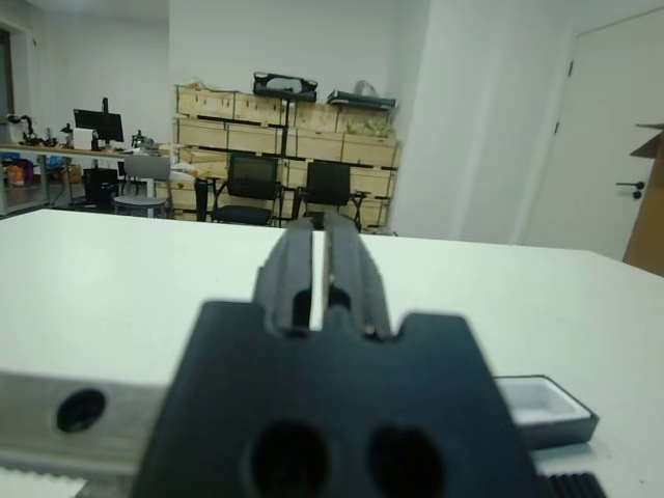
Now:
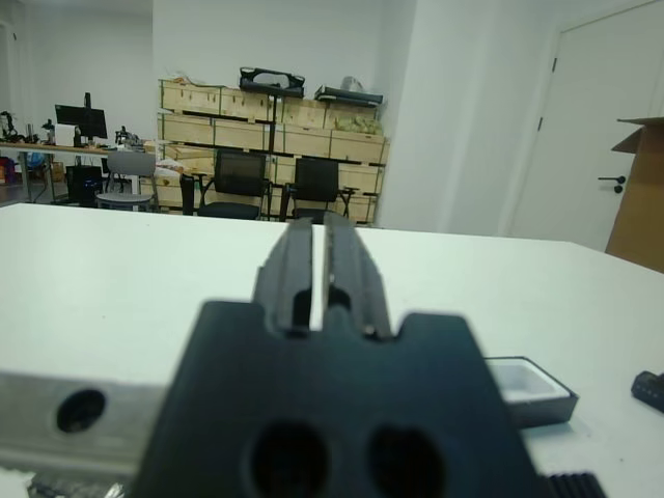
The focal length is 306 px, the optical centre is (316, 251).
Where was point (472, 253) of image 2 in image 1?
[488, 262]
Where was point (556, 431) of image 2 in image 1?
[575, 450]
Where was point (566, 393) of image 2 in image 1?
[587, 414]
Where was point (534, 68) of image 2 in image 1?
[551, 72]
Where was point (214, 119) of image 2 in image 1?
[228, 124]
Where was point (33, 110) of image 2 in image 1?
[52, 114]
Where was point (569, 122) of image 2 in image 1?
[586, 127]
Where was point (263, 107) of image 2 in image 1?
[275, 111]
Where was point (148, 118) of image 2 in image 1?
[164, 123]
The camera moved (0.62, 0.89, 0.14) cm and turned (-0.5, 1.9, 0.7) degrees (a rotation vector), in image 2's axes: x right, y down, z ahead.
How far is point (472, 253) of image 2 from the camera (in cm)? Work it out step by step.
In image 1: (488, 262)
Lens distortion: small
Without the rotation = (488, 262) rotated by (0.5, -1.9, -0.7) degrees = (475, 257)
Shift in y = 257 − 253 = 4 px, too small to triangulate
Depth by eye ≈ 59.2 cm
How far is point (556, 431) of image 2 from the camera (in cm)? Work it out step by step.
In image 1: (575, 450)
Lens distortion: too large to triangulate
Depth by eye ≈ 21.5 cm
